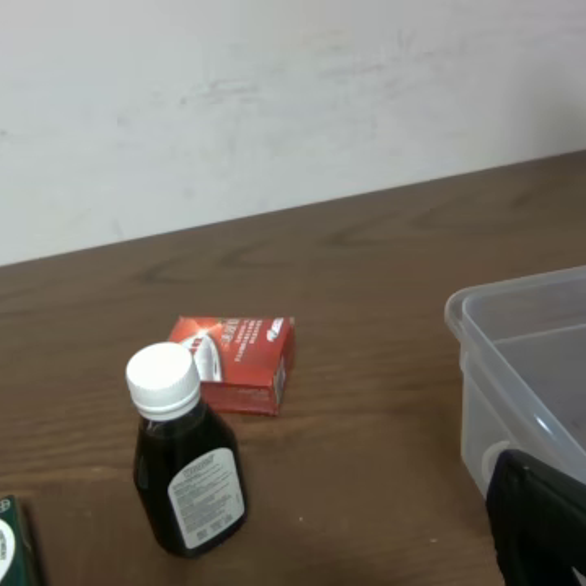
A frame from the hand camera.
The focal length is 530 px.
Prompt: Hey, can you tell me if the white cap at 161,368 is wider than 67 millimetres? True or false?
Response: False.

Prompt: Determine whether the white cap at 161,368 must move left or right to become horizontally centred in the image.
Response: right

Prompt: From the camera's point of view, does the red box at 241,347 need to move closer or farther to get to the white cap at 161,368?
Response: closer

